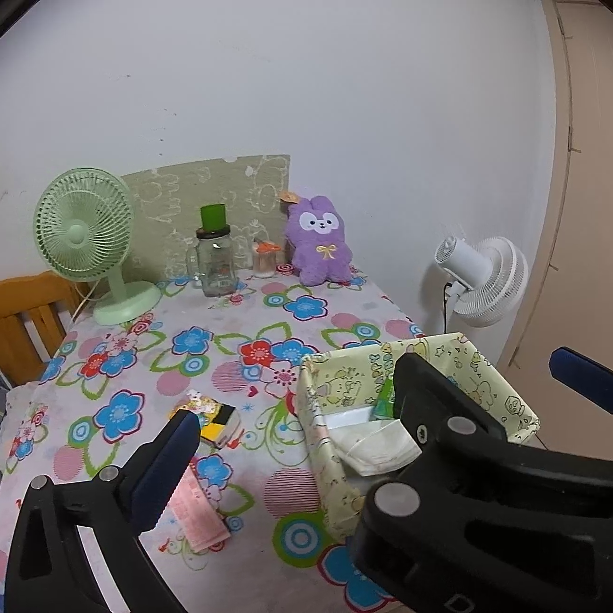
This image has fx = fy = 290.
In reality, the purple plush bunny is 12cm wide.
The pink paper slip at column 203, row 528 and the green lid at column 211, row 213 are 52cm apart.
For the purple plush bunny versus the green lid, closer to the camera is the green lid.
